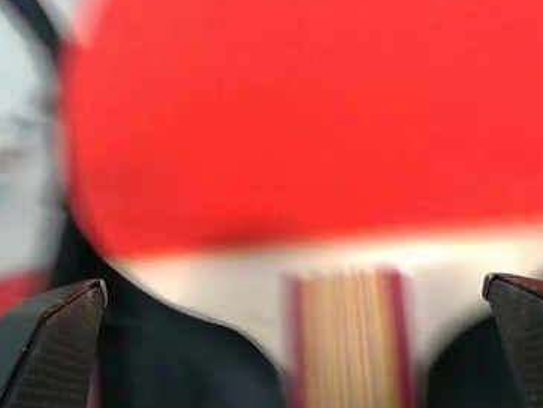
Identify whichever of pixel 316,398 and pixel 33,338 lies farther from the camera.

pixel 316,398

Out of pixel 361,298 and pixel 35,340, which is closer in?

pixel 35,340

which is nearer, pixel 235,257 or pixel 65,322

pixel 65,322

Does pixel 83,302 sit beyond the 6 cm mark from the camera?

yes

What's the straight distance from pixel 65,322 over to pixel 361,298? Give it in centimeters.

7.5 cm

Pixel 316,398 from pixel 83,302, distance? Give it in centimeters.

6.2 cm

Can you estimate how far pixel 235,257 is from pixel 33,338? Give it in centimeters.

8.0 cm

